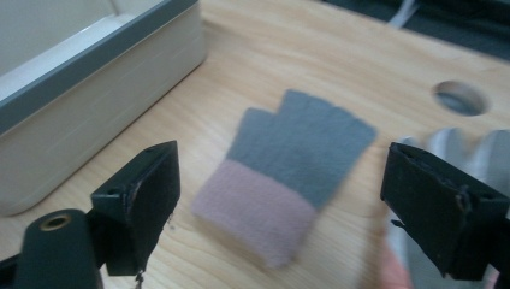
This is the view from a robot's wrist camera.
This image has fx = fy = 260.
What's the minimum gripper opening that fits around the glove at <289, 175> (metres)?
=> 0.093 metres
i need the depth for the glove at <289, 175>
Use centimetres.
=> 20.4 centimetres
